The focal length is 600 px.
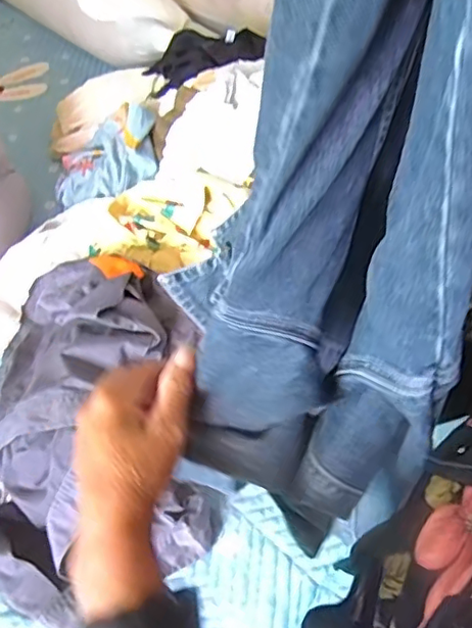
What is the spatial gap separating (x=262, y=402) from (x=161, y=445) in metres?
0.069

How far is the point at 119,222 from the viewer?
1.014 m

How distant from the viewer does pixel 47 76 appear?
1.451 metres

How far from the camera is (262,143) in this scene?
0.258 m

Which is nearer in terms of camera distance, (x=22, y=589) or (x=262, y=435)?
(x=262, y=435)

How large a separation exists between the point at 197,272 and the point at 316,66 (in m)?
0.421

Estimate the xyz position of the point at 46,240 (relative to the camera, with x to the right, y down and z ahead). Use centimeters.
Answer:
(-32.8, -12.8, 102.8)

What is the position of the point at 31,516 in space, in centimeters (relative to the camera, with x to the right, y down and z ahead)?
(-26.8, 26.5, 78.8)

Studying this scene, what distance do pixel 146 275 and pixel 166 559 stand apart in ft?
1.359

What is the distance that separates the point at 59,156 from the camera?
124.6 centimetres

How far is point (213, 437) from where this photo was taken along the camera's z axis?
1.286 feet

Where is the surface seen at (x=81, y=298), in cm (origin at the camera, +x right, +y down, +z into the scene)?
(-23.8, -2.4, 91.5)

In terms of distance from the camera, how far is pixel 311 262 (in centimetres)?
33.5

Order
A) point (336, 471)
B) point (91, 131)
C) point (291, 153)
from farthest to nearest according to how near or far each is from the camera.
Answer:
1. point (91, 131)
2. point (336, 471)
3. point (291, 153)

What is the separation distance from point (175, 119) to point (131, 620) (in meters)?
0.874

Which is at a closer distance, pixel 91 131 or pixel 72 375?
pixel 72 375

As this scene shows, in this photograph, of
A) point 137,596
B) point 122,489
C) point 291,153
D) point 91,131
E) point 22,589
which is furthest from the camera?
point 91,131

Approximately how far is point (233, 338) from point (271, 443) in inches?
3.00

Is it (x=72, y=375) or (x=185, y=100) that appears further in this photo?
(x=185, y=100)

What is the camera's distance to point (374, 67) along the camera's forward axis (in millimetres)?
250

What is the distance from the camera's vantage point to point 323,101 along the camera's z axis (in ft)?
0.747

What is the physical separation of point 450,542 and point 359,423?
98 mm

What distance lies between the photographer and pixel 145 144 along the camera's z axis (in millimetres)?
1076
